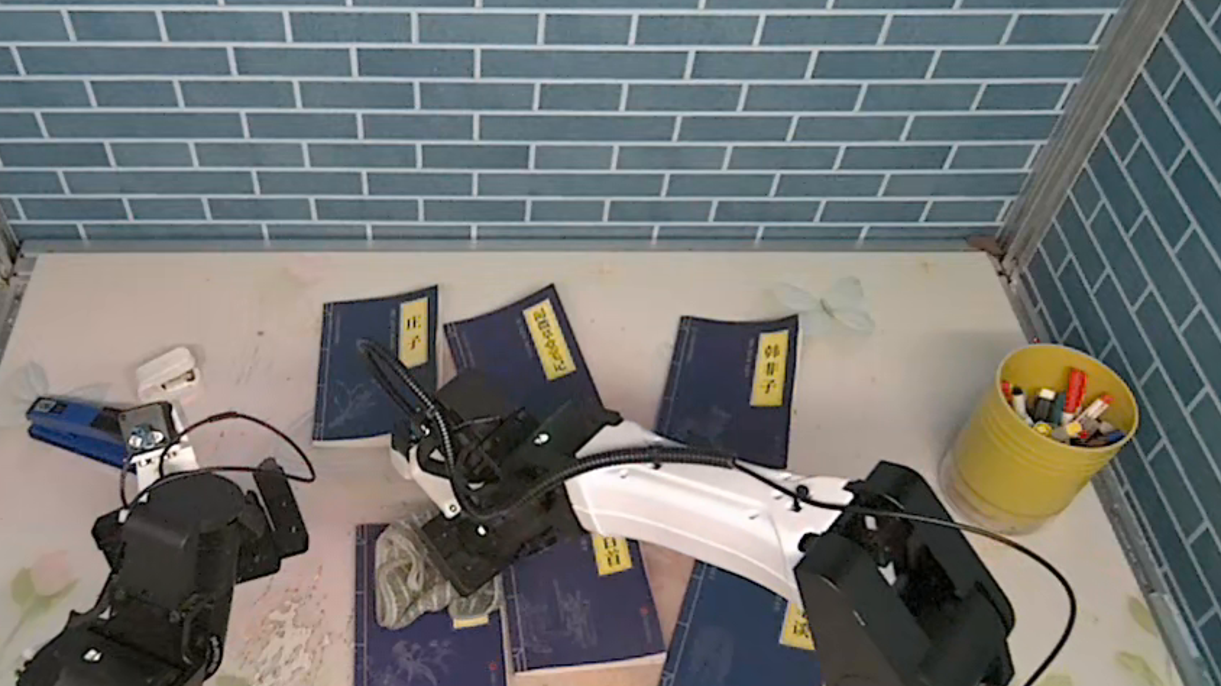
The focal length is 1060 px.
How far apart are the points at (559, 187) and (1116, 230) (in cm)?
57.8
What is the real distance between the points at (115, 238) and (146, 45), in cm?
27.7
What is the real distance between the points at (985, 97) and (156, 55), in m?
0.859
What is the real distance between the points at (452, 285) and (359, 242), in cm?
16.3
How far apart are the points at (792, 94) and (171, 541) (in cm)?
80.7
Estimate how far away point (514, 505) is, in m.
0.688
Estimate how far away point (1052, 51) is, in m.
1.071
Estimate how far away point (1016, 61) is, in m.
1.086
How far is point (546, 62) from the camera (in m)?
1.077
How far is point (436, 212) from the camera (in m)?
1.236
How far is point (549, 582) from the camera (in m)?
0.955
